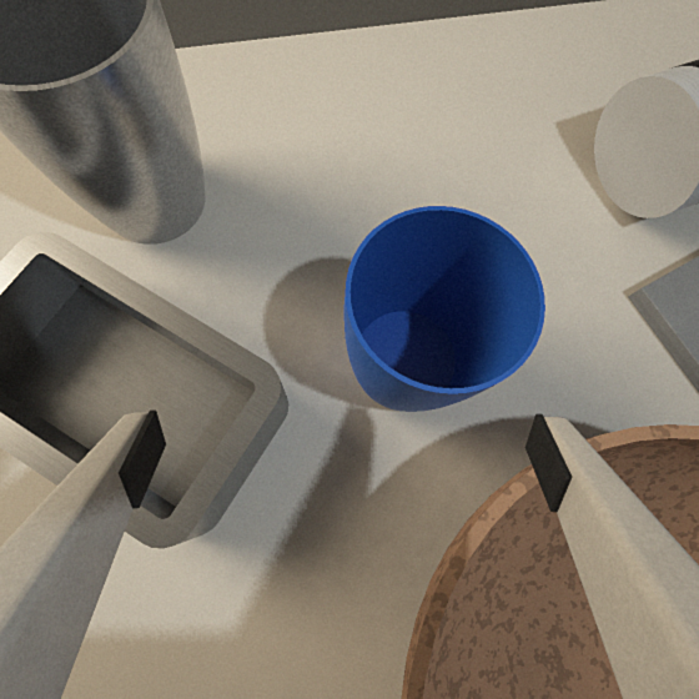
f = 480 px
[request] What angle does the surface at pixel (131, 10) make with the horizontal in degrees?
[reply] ~89 degrees
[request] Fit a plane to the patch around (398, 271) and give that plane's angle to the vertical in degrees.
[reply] ~5 degrees
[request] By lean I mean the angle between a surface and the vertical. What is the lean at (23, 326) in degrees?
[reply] ~0 degrees
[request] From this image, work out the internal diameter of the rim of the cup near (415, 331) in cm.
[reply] ~5.1cm
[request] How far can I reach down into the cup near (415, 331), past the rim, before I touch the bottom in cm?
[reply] ~6.6cm
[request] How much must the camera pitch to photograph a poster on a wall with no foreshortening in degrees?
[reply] ~74 degrees
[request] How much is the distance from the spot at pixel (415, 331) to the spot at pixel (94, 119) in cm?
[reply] ~12.8cm
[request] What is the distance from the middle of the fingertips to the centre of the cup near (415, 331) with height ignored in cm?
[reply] ~4.6cm
